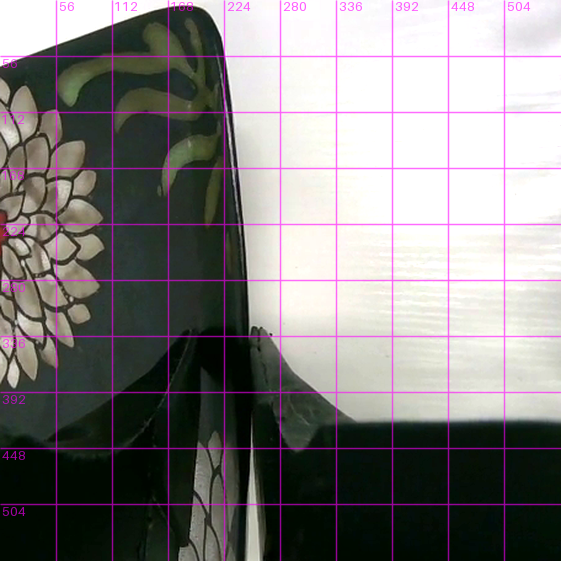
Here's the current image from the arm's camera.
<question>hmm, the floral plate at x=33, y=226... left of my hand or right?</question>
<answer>left</answer>
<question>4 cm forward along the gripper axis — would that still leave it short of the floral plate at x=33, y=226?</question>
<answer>Yep</answer>
